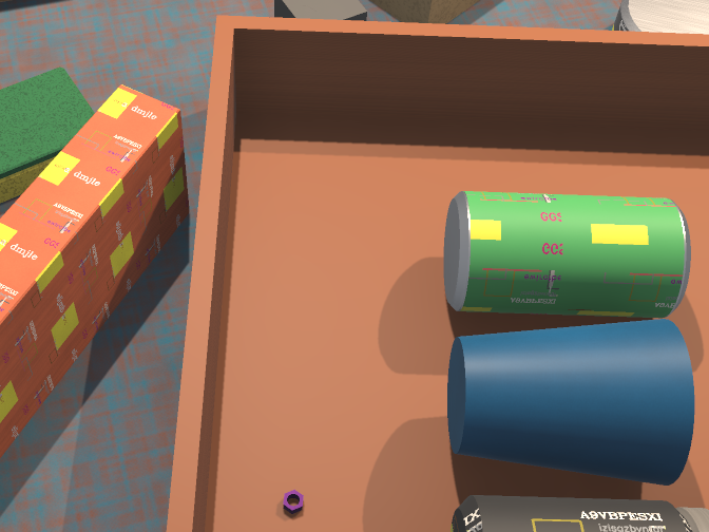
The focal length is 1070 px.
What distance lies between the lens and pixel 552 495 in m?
0.55

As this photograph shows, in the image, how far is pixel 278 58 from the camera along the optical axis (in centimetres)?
64.8

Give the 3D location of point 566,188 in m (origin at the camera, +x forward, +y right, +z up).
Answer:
(0.668, 0.131, 0.048)

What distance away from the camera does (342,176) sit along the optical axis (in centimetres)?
66.2

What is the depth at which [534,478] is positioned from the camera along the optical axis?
1.814 feet

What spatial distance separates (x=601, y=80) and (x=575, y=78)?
0.02 meters

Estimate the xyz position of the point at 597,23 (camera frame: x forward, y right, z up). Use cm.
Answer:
(76.4, 17.1, 17.1)

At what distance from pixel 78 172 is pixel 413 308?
20.0cm

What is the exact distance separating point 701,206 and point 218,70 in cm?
30.5

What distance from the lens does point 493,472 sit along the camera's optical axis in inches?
21.78

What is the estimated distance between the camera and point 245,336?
1.935 ft

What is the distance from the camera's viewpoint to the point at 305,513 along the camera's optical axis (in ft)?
1.75

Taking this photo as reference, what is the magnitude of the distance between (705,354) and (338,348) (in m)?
0.20

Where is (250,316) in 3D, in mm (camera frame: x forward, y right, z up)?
(598, -58, -28)

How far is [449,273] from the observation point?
1.951 ft

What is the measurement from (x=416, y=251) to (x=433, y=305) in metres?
0.04

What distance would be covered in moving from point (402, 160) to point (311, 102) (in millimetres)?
69

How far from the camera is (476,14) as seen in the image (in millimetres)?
761
